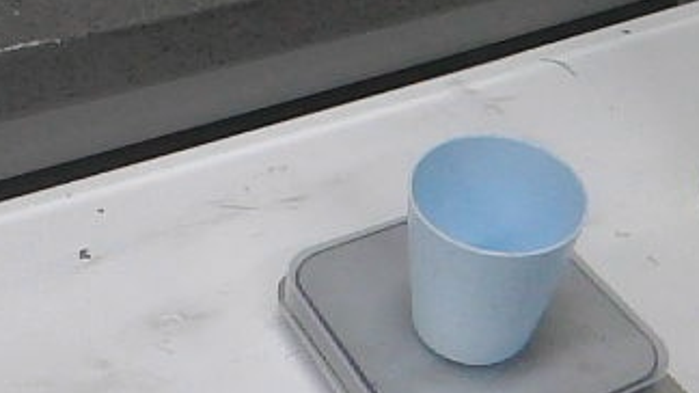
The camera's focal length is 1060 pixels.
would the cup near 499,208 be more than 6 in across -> Nope
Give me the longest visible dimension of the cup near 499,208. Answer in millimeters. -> 98 mm or so.
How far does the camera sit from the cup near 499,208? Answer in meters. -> Maybe 0.48 m.
